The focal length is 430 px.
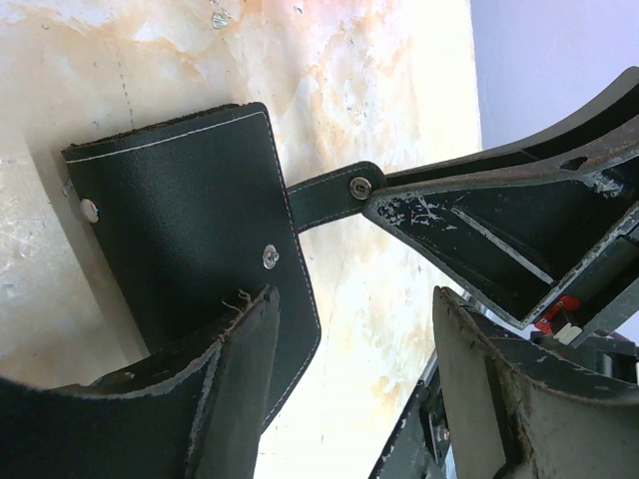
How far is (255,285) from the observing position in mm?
153

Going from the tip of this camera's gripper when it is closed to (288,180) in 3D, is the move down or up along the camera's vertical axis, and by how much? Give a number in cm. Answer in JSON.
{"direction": "up", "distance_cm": 4.7}

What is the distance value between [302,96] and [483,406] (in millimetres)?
168

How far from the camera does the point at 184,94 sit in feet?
0.497

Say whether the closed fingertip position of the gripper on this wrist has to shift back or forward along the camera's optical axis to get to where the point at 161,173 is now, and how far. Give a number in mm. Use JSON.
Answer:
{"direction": "back", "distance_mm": 25}

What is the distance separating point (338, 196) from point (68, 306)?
3.96 inches

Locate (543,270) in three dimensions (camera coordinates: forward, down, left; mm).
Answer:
(152, 12, -82)

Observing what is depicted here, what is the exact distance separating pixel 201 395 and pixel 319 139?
16.9 centimetres

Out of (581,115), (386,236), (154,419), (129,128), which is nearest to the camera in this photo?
(154,419)

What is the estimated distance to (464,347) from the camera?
0.098m

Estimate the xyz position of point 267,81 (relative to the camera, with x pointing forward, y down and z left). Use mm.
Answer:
(188, -68, 22)

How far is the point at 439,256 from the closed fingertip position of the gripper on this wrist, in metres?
0.044

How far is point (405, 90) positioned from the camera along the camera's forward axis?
0.324m

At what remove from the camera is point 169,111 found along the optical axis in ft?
0.480

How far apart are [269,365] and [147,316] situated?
0.038 meters

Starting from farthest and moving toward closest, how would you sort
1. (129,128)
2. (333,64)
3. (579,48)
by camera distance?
1. (579,48)
2. (333,64)
3. (129,128)

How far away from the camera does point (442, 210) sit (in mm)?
163

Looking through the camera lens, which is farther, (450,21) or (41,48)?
(450,21)

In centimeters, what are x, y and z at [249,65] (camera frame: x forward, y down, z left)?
(17.9, -7.1, 2.8)

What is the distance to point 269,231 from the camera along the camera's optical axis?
0.160 meters

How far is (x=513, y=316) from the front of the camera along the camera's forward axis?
0.161 m

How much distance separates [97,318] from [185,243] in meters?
0.032

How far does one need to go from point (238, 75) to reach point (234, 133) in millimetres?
41

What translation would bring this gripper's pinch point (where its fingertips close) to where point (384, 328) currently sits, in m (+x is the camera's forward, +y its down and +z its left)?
(0.145, 0.042, -0.033)

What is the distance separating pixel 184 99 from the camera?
15.2cm

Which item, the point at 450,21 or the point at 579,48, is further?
the point at 579,48

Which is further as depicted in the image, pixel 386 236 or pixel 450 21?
pixel 450 21
